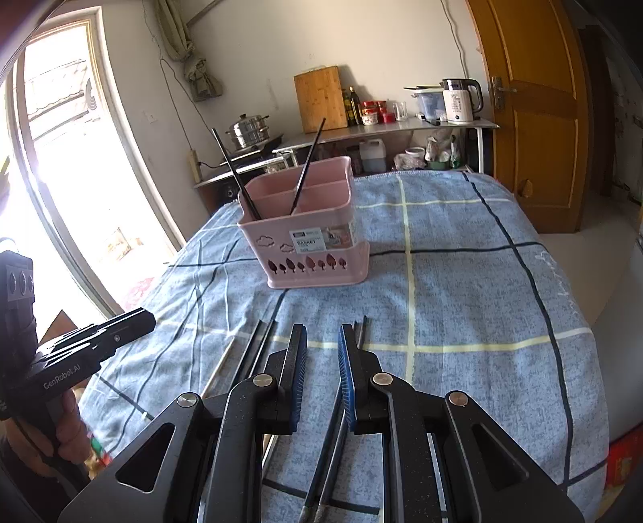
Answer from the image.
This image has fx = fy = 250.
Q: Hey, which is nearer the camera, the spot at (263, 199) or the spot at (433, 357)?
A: the spot at (433, 357)
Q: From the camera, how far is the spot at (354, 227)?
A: 281 mm
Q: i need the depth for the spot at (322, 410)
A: 201 mm
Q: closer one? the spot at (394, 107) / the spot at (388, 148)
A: the spot at (394, 107)
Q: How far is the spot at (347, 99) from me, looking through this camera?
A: 1295 mm
